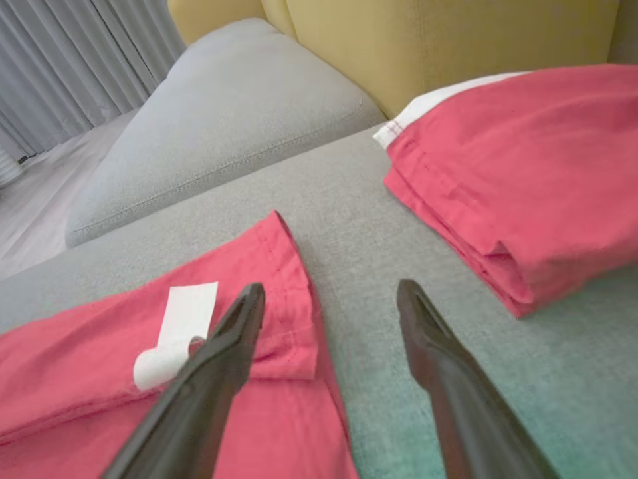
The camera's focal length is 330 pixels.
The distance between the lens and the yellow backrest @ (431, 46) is 41.1 cm.
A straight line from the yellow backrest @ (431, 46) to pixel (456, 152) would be 30.7 cm long.
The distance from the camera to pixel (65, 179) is 212.7 cm.
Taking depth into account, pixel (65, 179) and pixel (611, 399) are 269.4 cm apart.
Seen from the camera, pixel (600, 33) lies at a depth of 42.6 cm.
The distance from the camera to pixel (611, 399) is 10.1 cm.
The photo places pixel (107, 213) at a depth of 49.2 cm.
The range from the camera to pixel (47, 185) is 217.8 cm.
